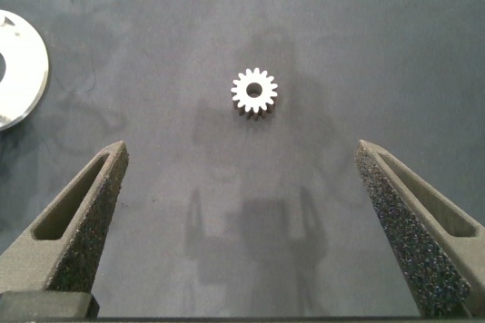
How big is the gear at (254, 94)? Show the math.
Real size ≈ 4.2 cm
Edge pixels: (254, 69), (254, 114)
Size in pixels = 114 - 69 = 45 px
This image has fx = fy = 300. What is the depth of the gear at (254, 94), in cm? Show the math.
Distance from the camera = focal length · real size / size in pixels = 300 · 4.2 / 45 = 28.0 cm
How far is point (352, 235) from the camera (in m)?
0.27
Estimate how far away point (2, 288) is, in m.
0.07
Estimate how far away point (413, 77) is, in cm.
27.7
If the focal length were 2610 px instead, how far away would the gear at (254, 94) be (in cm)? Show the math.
Distance from the camera = focal length · real size / size in pixels = 2610 · 4.2 / 45 = 243.6 cm
